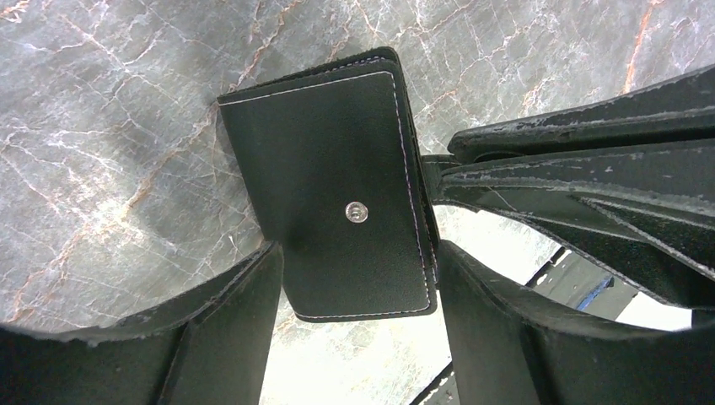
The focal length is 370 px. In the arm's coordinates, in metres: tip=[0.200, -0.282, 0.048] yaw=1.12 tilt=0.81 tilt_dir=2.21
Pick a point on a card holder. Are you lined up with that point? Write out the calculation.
Card holder: pixel (329, 169)
Spot straight below the gripper: (358, 249)
Offset right in the picture: about -0.014 m
Offset up in the picture: about 0.033 m
Picture right, in the arm's axes = (cos(yaw), sin(yaw)) = (cos(1.12), sin(1.12)) = (0.436, 0.900)
Picture up, in the arm's axes = (-sin(yaw), cos(yaw)) = (-0.900, 0.436)
Move = offset right * picture right + offset up * picture up = -0.014 * (0.436, 0.900) + 0.033 * (-0.900, 0.436) = (-0.036, 0.002) m
Goal = tip + move = (0.200, -0.282) + (-0.036, 0.002) = (0.164, -0.280) m
Length of the move = sqrt((-0.036)^2 + 0.002^2) = 0.036 m
Lined up (within 0.02 m)? 0.036 >= 0.02, so no
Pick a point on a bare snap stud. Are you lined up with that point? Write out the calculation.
Bare snap stud: pixel (357, 212)
Spot straight below the gripper: (358, 249)
Offset right in the picture: about -0.004 m
Offset up in the picture: about 0.017 m
Picture right, in the arm's axes = (cos(yaw), sin(yaw)) = (cos(1.12), sin(1.12)) = (0.436, 0.900)
Picture up, in the arm's axes = (-sin(yaw), cos(yaw)) = (-0.900, 0.436)
Move = offset right * picture right + offset up * picture up = -0.004 * (0.436, 0.900) + 0.017 * (-0.900, 0.436) = (-0.017, 0.004) m
Goal = tip + move = (0.200, -0.282) + (-0.017, 0.004) = (0.183, -0.278) m
Length of the move = sqrt((-0.017)^2 + 0.004^2) = 0.017 m
Lined up (within 0.02 m)? 0.017 < 0.02, so yes
